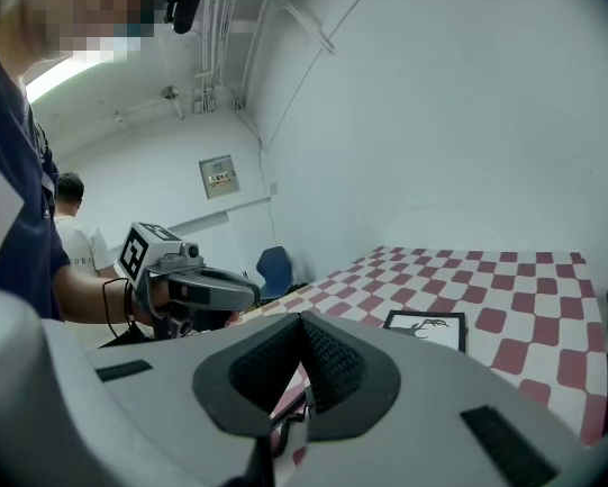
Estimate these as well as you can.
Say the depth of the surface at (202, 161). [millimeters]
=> About 2004 mm
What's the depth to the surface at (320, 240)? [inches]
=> About 67.7 in
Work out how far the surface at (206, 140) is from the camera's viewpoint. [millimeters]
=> About 1983 mm
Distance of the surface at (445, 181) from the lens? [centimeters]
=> About 57.0 cm
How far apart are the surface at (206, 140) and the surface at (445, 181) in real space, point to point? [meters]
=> About 2.753 m
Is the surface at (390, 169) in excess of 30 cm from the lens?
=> Yes
